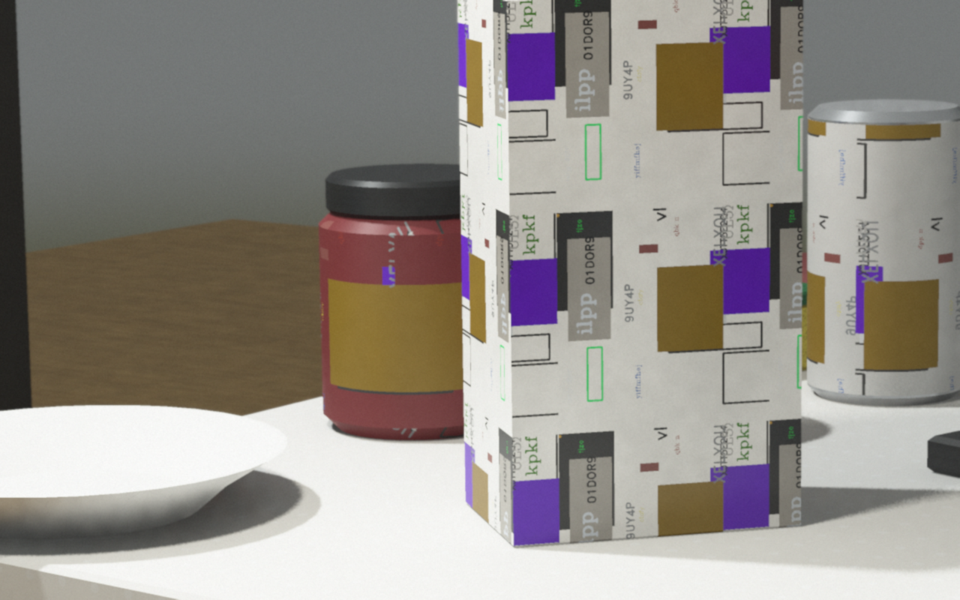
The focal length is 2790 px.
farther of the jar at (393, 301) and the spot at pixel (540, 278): the jar at (393, 301)
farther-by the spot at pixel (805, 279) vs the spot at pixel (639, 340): 45.3 cm
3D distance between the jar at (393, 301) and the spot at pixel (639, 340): 18.2 cm
